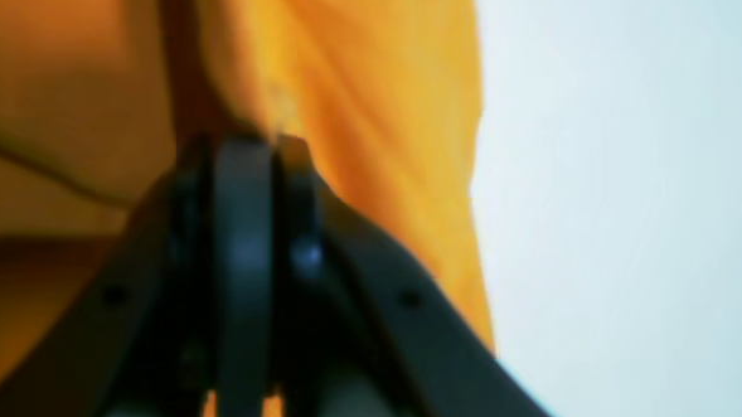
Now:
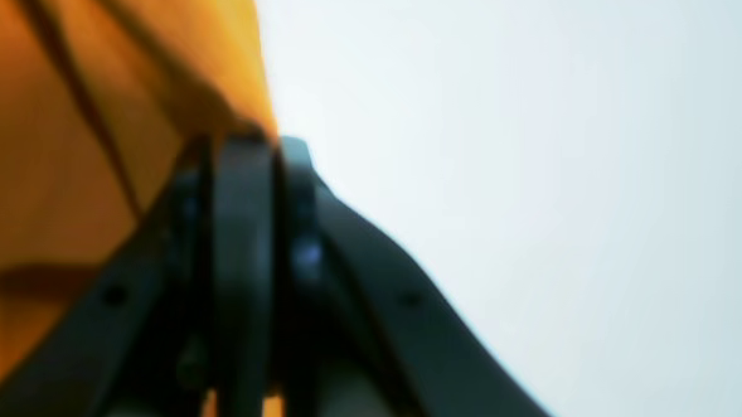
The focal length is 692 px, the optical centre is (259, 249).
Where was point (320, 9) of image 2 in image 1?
out of view
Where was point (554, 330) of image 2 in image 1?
[695, 358]
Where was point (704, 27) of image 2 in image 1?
out of view
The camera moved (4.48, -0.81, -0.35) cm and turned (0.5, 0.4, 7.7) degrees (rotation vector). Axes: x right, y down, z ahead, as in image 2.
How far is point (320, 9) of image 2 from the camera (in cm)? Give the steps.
In image 1: out of view, so can't triangulate
Depth by eye ≈ 17.7 cm
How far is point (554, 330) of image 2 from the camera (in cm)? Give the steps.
In image 1: (695, 358)
Lens distortion: small
With the camera's turn undone = (695, 358) rotated by (-0.5, -0.4, -7.7) degrees = (700, 305)
Disparity in x = 700 − 554 = 146 px
Pixels from centre = 700 − 259 = 441 px
Depth = (focal length × move right − pixels from centre × move ahead) / disparity = (692 × 4.48 − 441 × (-0.35)) / 146 = (3100.16 − (-154.35)) / 146 = 3254.51 / 146 = 22.3 cm
